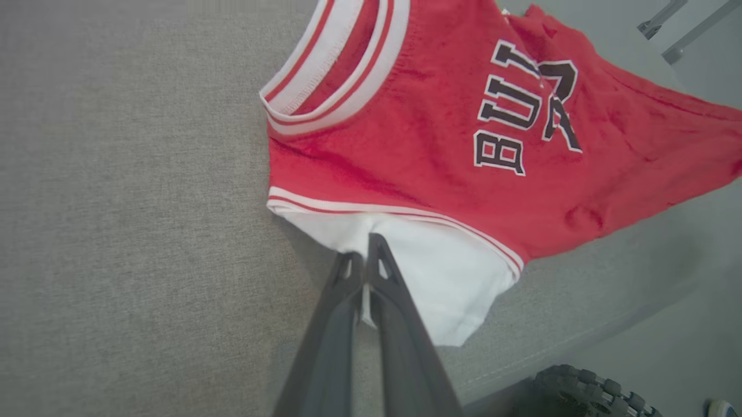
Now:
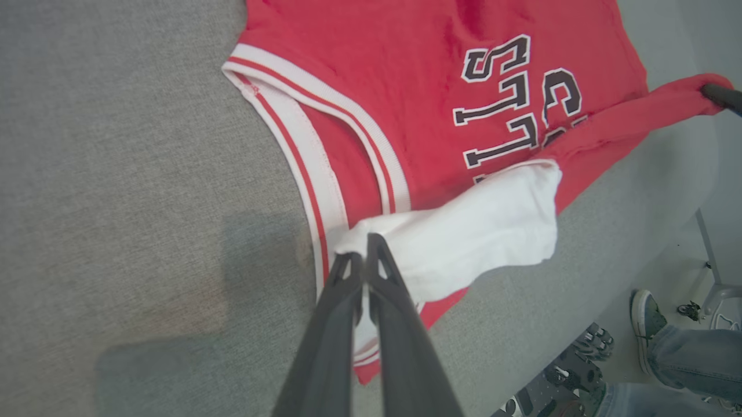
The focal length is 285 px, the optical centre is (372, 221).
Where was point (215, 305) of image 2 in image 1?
[184, 131]
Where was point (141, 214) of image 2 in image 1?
[159, 64]
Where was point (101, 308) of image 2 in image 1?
[103, 107]
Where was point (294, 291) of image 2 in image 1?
[250, 143]
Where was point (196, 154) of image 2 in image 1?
[210, 44]
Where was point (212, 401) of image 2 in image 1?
[148, 201]
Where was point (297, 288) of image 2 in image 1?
[254, 142]
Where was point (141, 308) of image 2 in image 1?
[130, 116]
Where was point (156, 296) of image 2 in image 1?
[144, 111]
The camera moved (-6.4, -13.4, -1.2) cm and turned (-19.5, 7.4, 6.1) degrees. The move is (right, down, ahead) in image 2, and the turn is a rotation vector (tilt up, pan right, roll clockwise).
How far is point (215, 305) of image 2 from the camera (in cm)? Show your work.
In image 1: (184, 131)
Lens distortion: small
With the camera's turn undone = (184, 131) rotated by (19.5, -7.4, -6.1) degrees = (63, 18)
Disparity in y = 18 − 305 = -287 px
Pixels from centre = 18 − 221 = -203 px
Depth = (focal length × move down − pixels from centre × move ahead) ÷ disparity = (285 × (-13.4) − (-203) × (-1.2)) ÷ (-287) = (-3819 − 243.6) ÷ (-287) = -4062.6 ÷ (-287) = 14.2 cm
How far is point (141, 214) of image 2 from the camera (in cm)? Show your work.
In image 1: (159, 64)
Lens distortion: too large to triangulate
Depth by eye ≈ 12.9 cm
